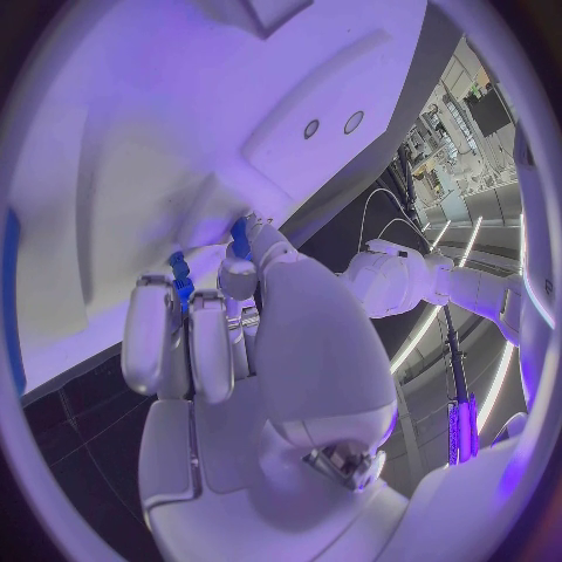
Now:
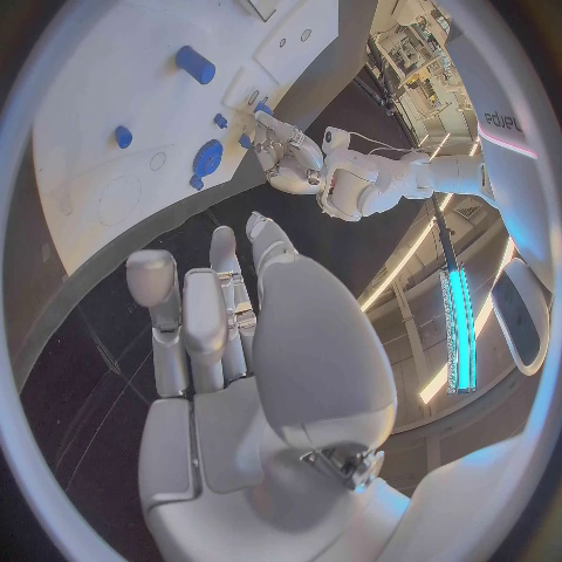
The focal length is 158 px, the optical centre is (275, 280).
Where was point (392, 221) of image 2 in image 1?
[396, 323]
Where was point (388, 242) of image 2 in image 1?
[389, 345]
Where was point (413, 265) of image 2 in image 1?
[413, 358]
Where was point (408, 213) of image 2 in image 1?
[412, 313]
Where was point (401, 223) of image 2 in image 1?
[404, 324]
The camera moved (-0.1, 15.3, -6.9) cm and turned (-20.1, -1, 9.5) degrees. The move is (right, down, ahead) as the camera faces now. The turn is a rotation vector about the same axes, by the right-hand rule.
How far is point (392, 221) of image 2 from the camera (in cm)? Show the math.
Same point in image 1: (396, 323)
Lens distortion: too large to triangulate
Depth: about 114.0 cm
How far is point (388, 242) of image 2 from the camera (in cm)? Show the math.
Same point in image 1: (389, 345)
Lens distortion: too large to triangulate
Depth: about 118.7 cm
